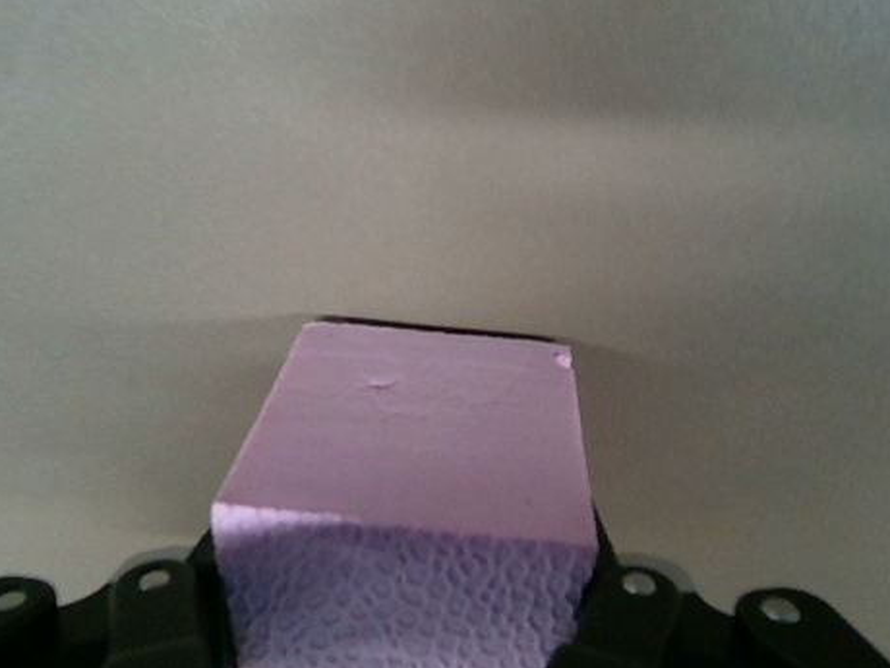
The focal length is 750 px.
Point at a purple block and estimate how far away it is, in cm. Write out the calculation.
Position in the image: (403, 512)
Edge pixels: (213, 515), (591, 515)
Size in the image = 591 − 213 = 378 px
Physical size ≈ 6.1 cm
Depth = focal length × physical size ÷ size in the image = 750 × 6.1 ÷ 378 = 12.1 cm
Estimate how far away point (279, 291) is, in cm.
17.2
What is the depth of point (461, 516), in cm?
12.2
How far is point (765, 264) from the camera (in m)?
0.167
